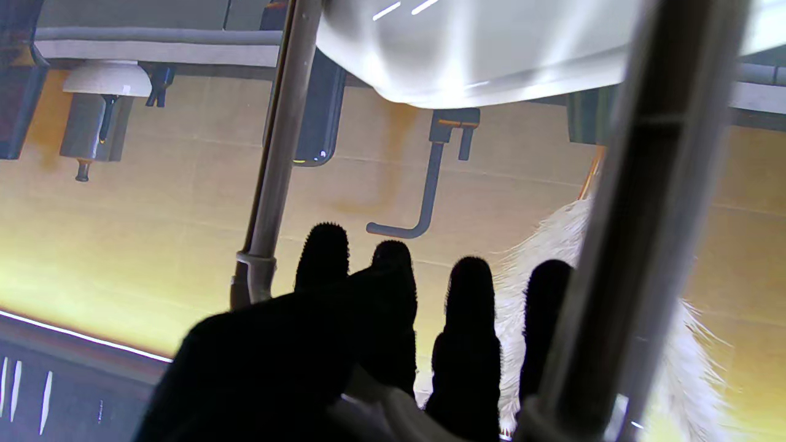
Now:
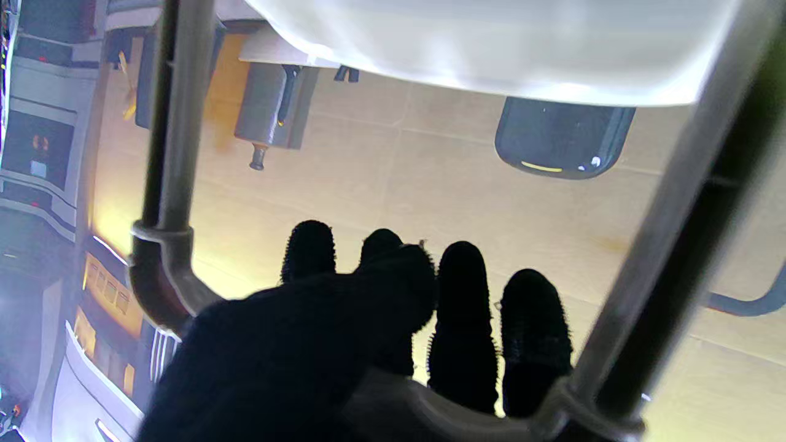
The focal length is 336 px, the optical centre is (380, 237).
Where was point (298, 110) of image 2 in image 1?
[117, 130]
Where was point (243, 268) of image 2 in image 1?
[72, 272]
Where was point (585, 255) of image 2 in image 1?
[324, 215]
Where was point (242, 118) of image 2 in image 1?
[67, 139]
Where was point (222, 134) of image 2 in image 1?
[48, 154]
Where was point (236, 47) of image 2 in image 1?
[59, 81]
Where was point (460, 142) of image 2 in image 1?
[240, 147]
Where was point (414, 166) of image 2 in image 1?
[210, 166]
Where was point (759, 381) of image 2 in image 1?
[423, 276]
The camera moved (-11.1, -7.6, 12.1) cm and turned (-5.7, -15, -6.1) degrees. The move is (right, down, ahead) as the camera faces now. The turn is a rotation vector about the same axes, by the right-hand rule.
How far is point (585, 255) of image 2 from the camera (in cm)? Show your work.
In image 1: (324, 215)
Lens distortion: small
Without the rotation = (324, 215) rotated by (5.7, 15, 6.1) degrees = (417, 180)
Parallax in x = 417 - 585 = -168 px
Pixels from centre = 417 - 380 = 37 px
Depth = (focal length × move right - pixels from centre × move ahead) / parallax = (336 × (-11.1) - 37 × 12.1) / (-168) = (-3729.6 - 447.7) / (-168) = -4177.3 / (-168) = 24.9 cm
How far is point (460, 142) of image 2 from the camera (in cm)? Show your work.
In image 1: (240, 147)
Lens distortion: small
Without the rotation = (240, 147) rotated by (5.7, 15, 6.1) degrees = (344, 108)
Parallax in x = 344 - 460 = -116 px
Pixels from centre = 344 - 380 = -36 px
Depth = (focal length × move right - pixels from centre × move ahead) / parallax = (336 × (-11.1) - (-36) × 12.1) / (-116) = (-3729.6 - (-435.6)) / (-116) = -3294 / (-116) = 28.4 cm
